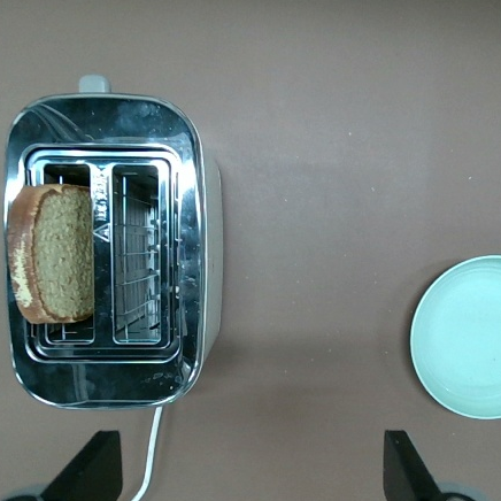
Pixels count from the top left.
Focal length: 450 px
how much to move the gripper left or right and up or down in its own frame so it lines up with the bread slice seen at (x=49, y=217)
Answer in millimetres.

Aligning the claw with the bread slice seen at (x=49, y=217) in the gripper's frame takes 155 millimetres to the left and 87 millimetres up.

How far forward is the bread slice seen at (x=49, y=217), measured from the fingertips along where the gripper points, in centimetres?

Along the gripper's pointing direction, the bread slice seen at (x=49, y=217) lies ahead of the fingertips by 15.9 centimetres.

